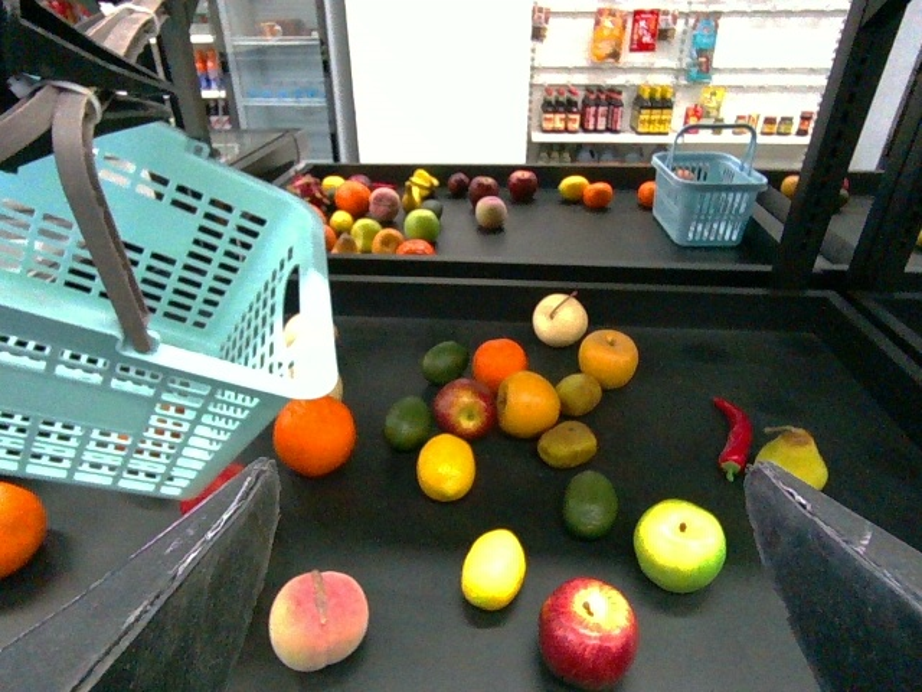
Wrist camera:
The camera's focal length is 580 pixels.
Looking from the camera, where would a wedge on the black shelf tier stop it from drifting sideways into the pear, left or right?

right

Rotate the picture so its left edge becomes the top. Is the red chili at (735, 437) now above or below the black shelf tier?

below

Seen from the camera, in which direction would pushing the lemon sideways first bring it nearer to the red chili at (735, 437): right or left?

right

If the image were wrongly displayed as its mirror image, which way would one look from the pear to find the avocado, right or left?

right

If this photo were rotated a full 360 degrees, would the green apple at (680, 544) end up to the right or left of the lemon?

right

